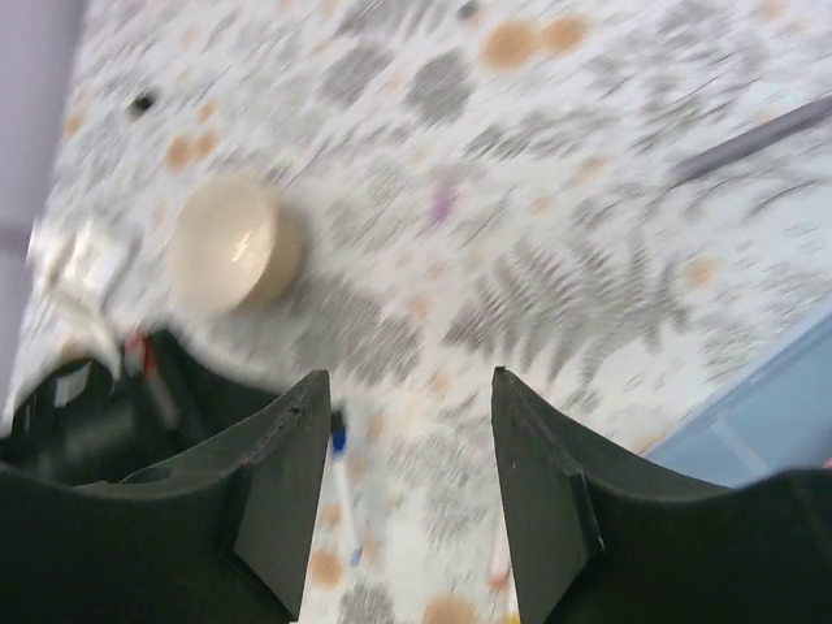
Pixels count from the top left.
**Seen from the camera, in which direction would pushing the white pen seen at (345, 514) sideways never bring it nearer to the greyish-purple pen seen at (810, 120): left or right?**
left

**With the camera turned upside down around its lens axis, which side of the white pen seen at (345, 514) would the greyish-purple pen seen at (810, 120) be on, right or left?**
left

